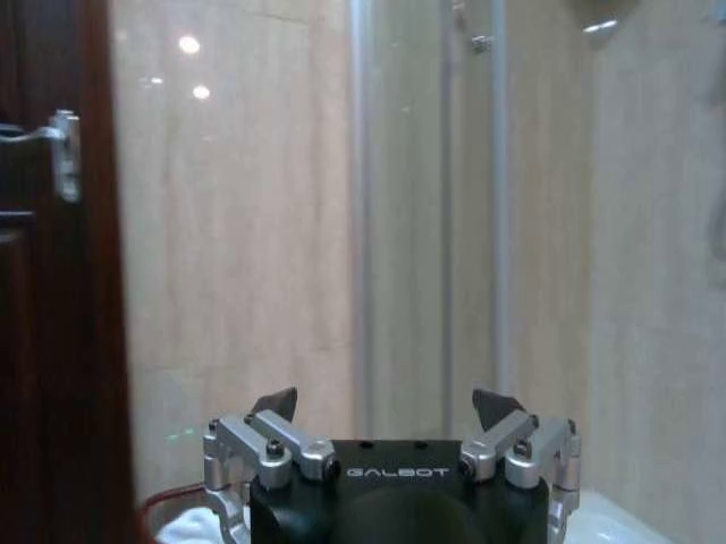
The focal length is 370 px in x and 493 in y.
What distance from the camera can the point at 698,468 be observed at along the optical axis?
36.38 inches

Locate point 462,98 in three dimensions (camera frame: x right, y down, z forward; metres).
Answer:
(0.259, -0.375, 1.005)

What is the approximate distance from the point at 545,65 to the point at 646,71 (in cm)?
26.4

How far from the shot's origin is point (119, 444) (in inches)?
29.69

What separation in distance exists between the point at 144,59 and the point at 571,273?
4.061 ft

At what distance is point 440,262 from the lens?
39.39 inches

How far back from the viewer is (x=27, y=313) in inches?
31.08

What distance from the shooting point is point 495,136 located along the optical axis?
3.435ft

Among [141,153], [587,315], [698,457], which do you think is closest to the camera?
[141,153]

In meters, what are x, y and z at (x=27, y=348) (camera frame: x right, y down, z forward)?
(-0.744, 0.112, 0.794)

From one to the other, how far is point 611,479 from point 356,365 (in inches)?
33.85

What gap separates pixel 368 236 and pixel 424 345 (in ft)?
0.913

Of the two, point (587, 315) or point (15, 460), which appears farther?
point (587, 315)

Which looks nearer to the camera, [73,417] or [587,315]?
[73,417]

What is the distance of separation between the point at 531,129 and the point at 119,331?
1132 mm

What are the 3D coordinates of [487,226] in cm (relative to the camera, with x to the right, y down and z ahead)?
(34.1, -11.5, 104.7)

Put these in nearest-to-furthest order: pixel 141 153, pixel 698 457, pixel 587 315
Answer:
pixel 141 153
pixel 698 457
pixel 587 315

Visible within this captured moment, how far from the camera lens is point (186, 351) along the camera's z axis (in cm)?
80.4

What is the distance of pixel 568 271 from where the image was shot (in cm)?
116.7

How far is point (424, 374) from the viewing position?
99.4 cm

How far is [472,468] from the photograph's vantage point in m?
0.125

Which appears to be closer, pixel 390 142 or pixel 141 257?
pixel 141 257

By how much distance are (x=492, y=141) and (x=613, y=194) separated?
407 millimetres
